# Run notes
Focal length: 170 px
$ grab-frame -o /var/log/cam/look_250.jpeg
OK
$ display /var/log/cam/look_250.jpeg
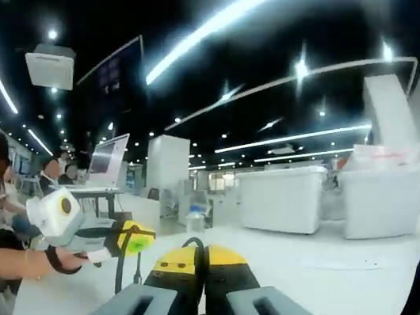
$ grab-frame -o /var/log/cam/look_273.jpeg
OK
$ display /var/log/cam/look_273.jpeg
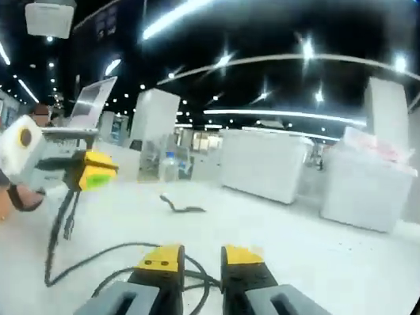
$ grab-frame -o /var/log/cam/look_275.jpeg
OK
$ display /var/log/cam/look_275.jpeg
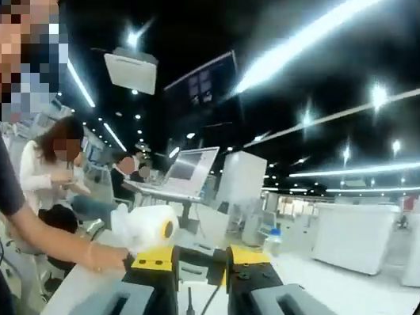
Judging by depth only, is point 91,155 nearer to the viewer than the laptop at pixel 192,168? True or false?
False.
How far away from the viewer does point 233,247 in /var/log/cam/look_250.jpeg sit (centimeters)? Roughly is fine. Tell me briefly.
Maybe 50 centimetres.
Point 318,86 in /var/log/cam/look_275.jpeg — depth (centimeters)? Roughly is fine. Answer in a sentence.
It's roughly 215 centimetres from the lens.
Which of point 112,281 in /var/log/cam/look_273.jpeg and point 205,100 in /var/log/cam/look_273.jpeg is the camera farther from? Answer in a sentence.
That would be point 205,100 in /var/log/cam/look_273.jpeg.
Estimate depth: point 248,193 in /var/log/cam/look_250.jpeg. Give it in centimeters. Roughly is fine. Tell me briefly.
76 centimetres.
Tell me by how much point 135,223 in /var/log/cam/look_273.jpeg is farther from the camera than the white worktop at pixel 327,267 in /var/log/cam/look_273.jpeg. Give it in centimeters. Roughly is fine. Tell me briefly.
Approximately 10 centimetres.
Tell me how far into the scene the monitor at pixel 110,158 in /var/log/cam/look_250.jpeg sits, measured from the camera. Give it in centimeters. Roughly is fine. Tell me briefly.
Looks like 69 centimetres.
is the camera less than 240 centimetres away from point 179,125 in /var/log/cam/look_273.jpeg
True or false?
False.
